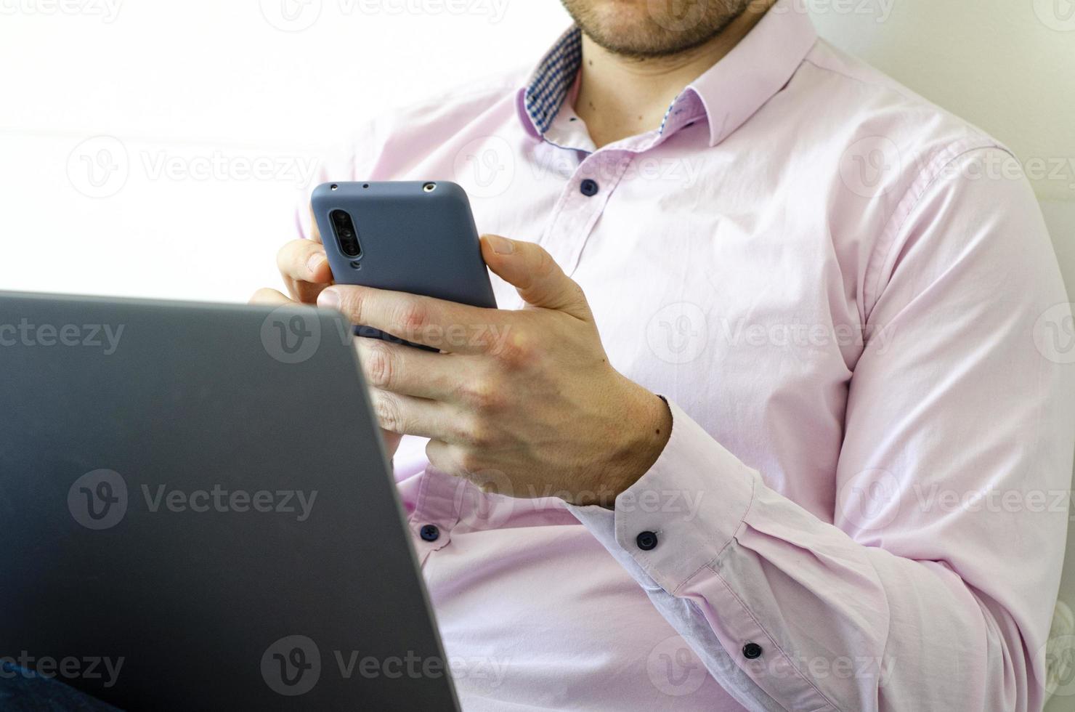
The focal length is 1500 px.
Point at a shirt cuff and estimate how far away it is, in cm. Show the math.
Position in the image: (678, 506)
Opposite edges: (622, 561), (729, 452)
Size in the image = √((729 − 622)² + (561 − 452)²) = 153 px
True size ≈ 7.6 cm
Distance = focal length × true size ÷ size in the image = 1500 × 7.6 ÷ 153 = 74.5 cm
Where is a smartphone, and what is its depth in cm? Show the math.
Position in the image: (403, 241)
Opposite edges: (311, 203), (487, 273)
Size in the image = √((487 − 311)² + (273 − 203)²) = 189 px
True size ≈ 8.9 cm
Distance = focal length × true size ÷ size in the image = 1500 × 8.9 ÷ 189 = 70.6 cm
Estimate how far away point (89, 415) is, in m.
0.60
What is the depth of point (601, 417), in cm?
73.9
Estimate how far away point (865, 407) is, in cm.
87.8
